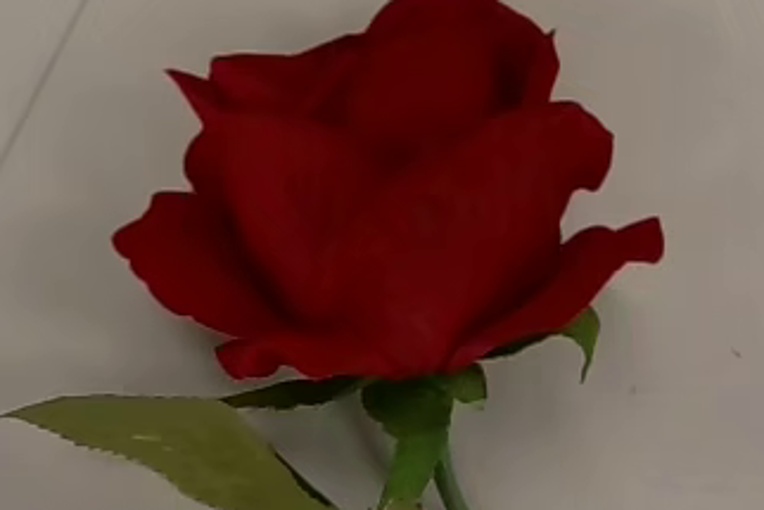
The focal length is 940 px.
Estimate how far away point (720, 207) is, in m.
0.202
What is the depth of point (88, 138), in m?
0.197
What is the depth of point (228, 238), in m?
0.161
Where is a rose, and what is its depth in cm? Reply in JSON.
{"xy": [428, 186], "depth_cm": 13.7}
